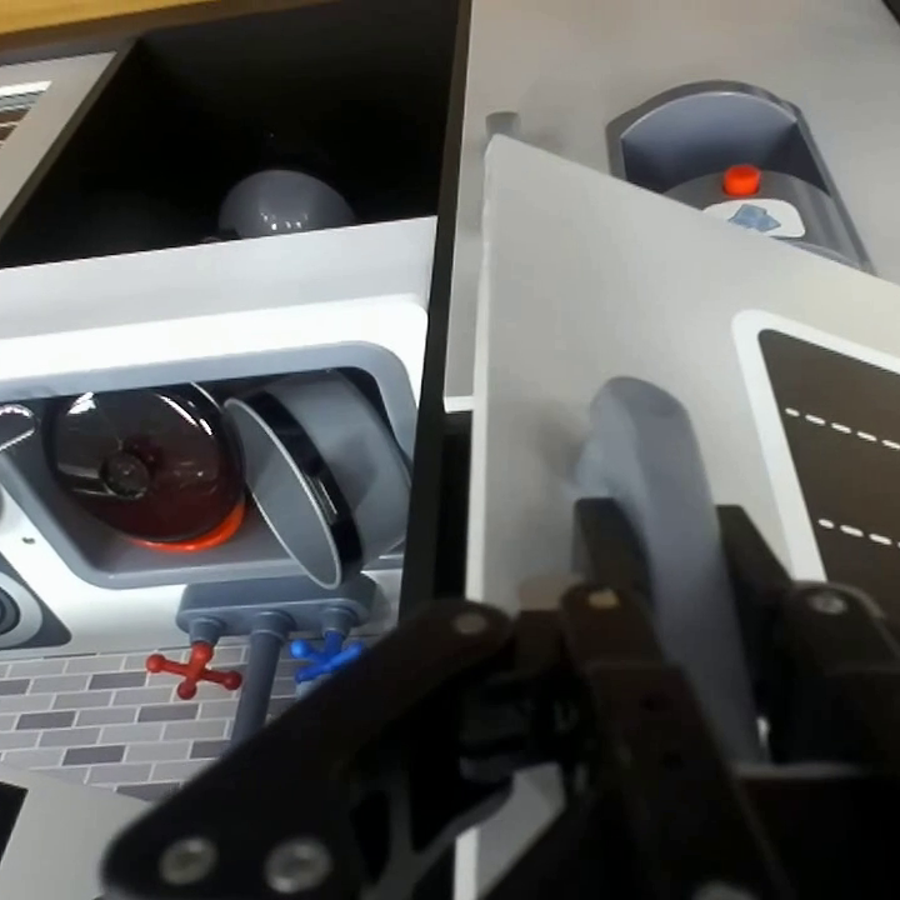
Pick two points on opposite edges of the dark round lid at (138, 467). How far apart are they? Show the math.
Real span ≈ 11.0 cm
Opposite edges: (54, 474), (240, 459)
Span in pixels = sqrt((240 - 54)^2 + (474 - 459)^2) = 187 px
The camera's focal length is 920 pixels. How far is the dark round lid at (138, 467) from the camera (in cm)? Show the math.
Depth = focal length * real span / span in pixels = 920 * 11.0 / 187 = 54.1 cm
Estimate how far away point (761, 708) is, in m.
0.140
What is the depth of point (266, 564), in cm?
59.0
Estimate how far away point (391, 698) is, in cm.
10.4
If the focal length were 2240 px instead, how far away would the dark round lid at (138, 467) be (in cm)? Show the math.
Depth = focal length * real span / span in pixels = 2240 * 11.0 / 187 = 131.8 cm
